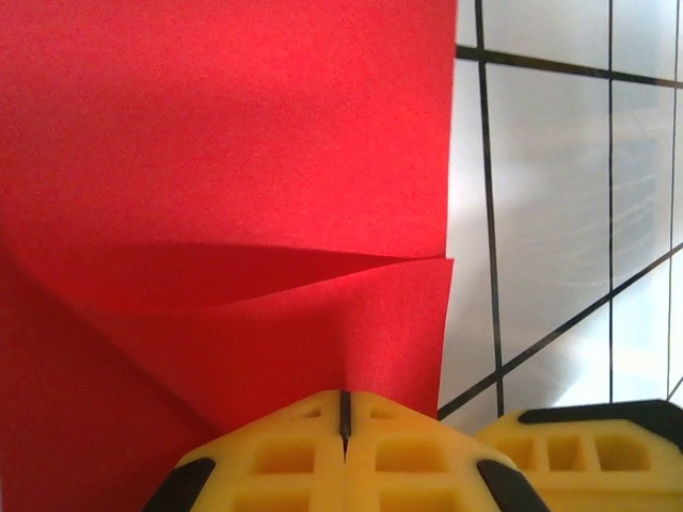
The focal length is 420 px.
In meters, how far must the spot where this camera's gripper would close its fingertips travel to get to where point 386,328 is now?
0.02

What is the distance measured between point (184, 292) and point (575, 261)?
0.16 metres

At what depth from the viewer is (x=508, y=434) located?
11.2 cm

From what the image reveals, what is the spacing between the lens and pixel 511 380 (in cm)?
14.7

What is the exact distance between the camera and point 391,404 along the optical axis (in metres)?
0.08

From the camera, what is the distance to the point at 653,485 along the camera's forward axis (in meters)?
0.09

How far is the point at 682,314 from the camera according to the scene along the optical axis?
0.950 ft

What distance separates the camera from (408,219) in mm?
106

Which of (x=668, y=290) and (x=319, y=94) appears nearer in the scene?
(x=319, y=94)

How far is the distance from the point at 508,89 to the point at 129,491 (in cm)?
14.3

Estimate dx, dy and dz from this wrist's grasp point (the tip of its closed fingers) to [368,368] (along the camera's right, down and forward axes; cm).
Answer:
(0.5, -0.8, 0.6)

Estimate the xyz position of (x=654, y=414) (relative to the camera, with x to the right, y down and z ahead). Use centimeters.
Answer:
(7.8, 3.8, 10.3)

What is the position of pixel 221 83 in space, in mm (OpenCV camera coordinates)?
(-21, -31, 74)

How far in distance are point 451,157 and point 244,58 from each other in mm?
64

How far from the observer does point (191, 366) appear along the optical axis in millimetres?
74

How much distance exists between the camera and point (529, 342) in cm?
15.3

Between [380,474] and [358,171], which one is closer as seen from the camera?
[380,474]

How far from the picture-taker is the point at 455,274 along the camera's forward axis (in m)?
0.12

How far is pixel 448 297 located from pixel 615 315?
139mm

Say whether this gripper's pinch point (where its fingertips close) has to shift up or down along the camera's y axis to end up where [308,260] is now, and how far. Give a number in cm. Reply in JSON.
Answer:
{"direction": "up", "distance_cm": 3.4}

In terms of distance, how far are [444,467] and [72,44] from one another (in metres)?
0.08

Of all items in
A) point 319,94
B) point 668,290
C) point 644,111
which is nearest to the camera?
point 319,94

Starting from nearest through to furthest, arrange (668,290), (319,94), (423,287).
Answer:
1. (319,94)
2. (423,287)
3. (668,290)

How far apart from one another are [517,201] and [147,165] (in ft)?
0.38

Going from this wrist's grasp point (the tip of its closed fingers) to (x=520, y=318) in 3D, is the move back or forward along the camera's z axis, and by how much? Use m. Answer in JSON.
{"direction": "forward", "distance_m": 0.054}

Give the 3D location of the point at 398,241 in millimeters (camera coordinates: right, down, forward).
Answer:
(15, -4, 104)
